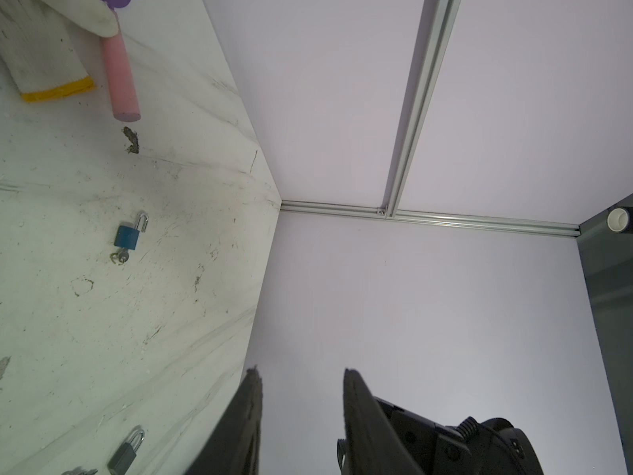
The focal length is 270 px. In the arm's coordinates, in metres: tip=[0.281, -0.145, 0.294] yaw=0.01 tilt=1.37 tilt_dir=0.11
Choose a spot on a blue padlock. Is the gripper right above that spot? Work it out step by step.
Blue padlock: pixel (127, 236)
Going straight down, the gripper lands: left of the picture
Offset right in the picture ≈ 0.193 m
Offset up in the picture ≈ -0.041 m
Picture right, in the arm's axes = (cos(yaw), sin(yaw)) = (cos(0.01), sin(0.01)) = (1.000, 0.010)
Picture up, in the arm's axes = (-sin(yaw), cos(yaw)) = (-0.010, 1.000)
Move = offset right × picture right + offset up × picture up = 0.193 × (1.000, 0.010) + (-0.041) × (-0.010, 1.000) = (0.193, -0.039) m
Target = tip + move = (0.281, -0.145) + (0.193, -0.039) = (0.474, -0.184) m
Distance to move = √(0.193² + (-0.039)²) = 0.197 m
Lined up (within 0.02 m)? 0.197 ≥ 0.02, so no
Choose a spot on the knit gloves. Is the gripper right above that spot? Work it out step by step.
Knit gloves: pixel (44, 61)
Going straight down, the gripper lands: left of the picture
Offset right in the picture ≈ 0.151 m
Offset up in the picture ≈ 0.128 m
Picture right, in the arm's axes = (cos(yaw), sin(yaw)) = (cos(0.01), sin(0.01)) = (1.000, 0.010)
Picture up, in the arm's axes = (-sin(yaw), cos(yaw)) = (-0.010, 1.000)
Move = offset right × picture right + offset up × picture up = 0.151 × (1.000, 0.010) + 0.128 × (-0.010, 1.000) = (0.150, 0.130) m
Target = tip + move = (0.281, -0.145) + (0.150, 0.130) = (0.431, -0.015) m
Distance to move = √(0.150² + 0.130²) = 0.198 m
Lined up (within 0.02 m)? 0.198 ≥ 0.02, so no
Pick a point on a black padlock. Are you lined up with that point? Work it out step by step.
Black padlock: pixel (124, 453)
Going straight down, the gripper lands: left of the picture
Offset right in the picture ≈ 0.116 m
Offset up in the picture ≈ -0.305 m
Picture right, in the arm's axes = (cos(yaw), sin(yaw)) = (cos(0.01), sin(0.01)) = (1.000, 0.010)
Picture up, in the arm's axes = (-sin(yaw), cos(yaw)) = (-0.010, 1.000)
Move = offset right × picture right + offset up × picture up = 0.116 × (1.000, 0.010) + (-0.305) × (-0.010, 1.000) = (0.119, -0.304) m
Target = tip + move = (0.281, -0.145) + (0.119, -0.304) = (0.400, -0.449) m
Distance to move = √(0.119² + (-0.304)²) = 0.326 m
Lined up (within 0.02 m)? 0.326 ≥ 0.02, so no
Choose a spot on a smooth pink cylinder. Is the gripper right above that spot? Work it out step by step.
Smooth pink cylinder: pixel (121, 77)
Going straight down, the gripper lands: left of the picture
Offset right in the picture ≈ 0.209 m
Offset up in the picture ≈ 0.124 m
Picture right, in the arm's axes = (cos(yaw), sin(yaw)) = (cos(0.01), sin(0.01)) = (1.000, 0.010)
Picture up, in the arm's axes = (-sin(yaw), cos(yaw)) = (-0.010, 1.000)
Move = offset right × picture right + offset up × picture up = 0.209 × (1.000, 0.010) + 0.124 × (-0.010, 1.000) = (0.208, 0.126) m
Target = tip + move = (0.281, -0.145) + (0.208, 0.126) = (0.489, -0.019) m
Distance to move = √(0.208² + 0.126²) = 0.243 m
Lined up (within 0.02 m)? 0.243 ≥ 0.02, so no
